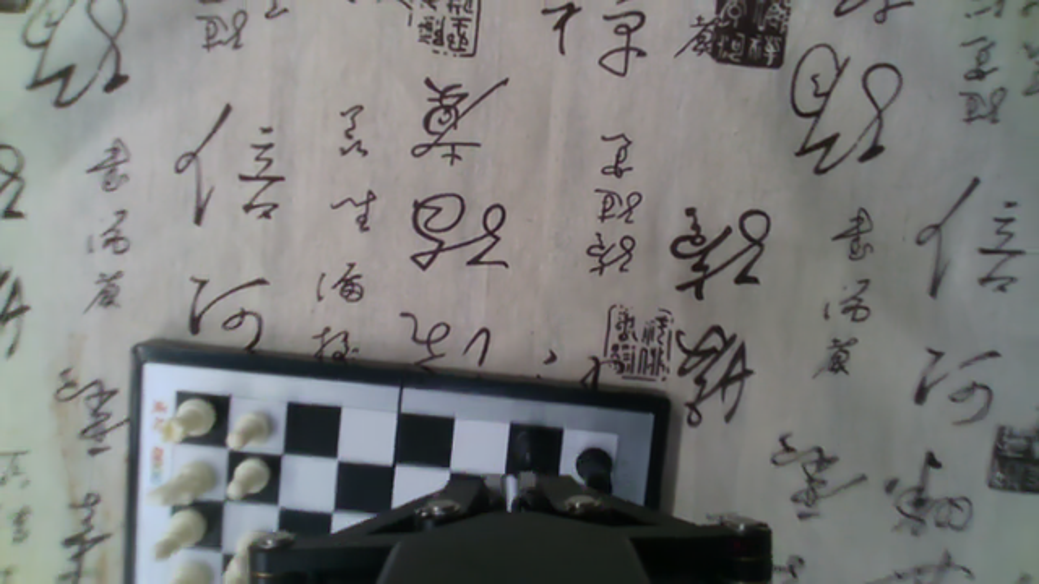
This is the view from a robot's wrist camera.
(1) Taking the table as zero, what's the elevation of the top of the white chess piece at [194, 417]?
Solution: 1.3 inches.
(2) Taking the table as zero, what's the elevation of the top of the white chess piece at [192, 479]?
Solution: 1.4 inches.
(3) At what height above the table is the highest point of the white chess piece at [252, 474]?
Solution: 1.2 inches.
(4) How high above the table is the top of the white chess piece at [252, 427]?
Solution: 1.0 inches.
